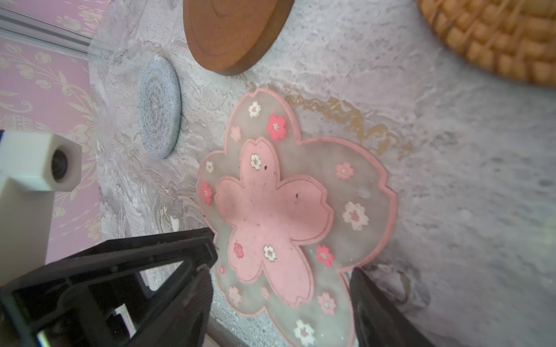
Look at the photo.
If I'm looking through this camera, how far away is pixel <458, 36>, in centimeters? Approximately 6.5 centimetres.
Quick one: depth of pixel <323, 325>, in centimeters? 10.7 centimetres.
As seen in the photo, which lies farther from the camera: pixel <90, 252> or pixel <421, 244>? pixel <90, 252>
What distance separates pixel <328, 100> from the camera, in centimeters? 10.0 centimetres from the camera.
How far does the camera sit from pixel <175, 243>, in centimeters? Close to 11.3 centimetres.
